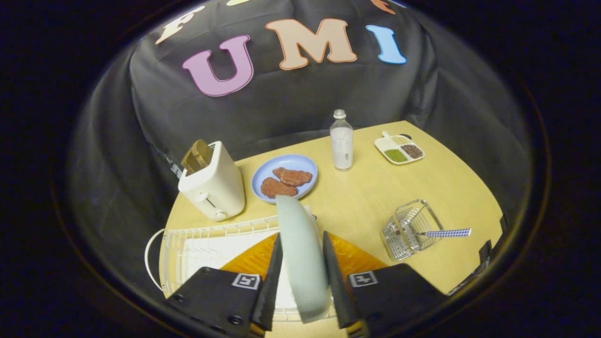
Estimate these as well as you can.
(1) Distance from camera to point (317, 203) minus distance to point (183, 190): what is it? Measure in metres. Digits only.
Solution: 0.104
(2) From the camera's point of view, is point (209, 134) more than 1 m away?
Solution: No.
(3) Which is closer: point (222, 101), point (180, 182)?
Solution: point (180, 182)
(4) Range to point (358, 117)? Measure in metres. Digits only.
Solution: 0.726
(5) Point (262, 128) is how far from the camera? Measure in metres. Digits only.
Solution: 0.715
